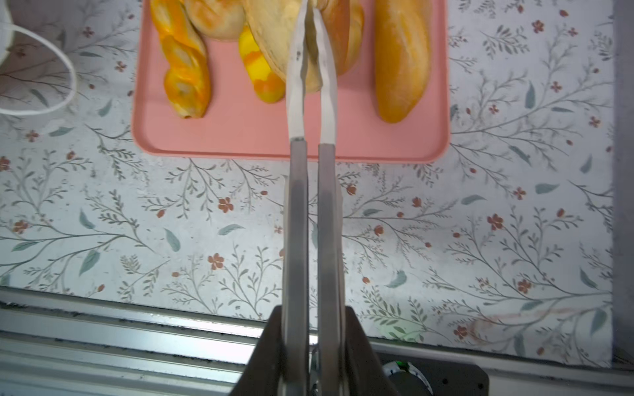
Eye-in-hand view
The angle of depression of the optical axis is 86 degrees.
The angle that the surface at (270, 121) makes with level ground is 0 degrees.
